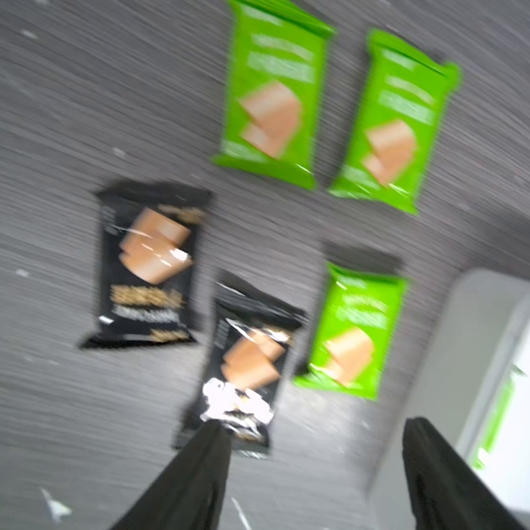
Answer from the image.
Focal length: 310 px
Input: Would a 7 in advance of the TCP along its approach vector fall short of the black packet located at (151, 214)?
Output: no
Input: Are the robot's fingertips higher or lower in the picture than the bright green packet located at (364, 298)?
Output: lower
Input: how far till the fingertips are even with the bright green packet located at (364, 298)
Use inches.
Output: 3.4 in
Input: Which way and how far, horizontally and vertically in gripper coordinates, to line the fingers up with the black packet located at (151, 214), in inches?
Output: left: 2.9 in and up: 1.7 in
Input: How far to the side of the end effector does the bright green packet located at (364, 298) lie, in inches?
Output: right: 1.3 in
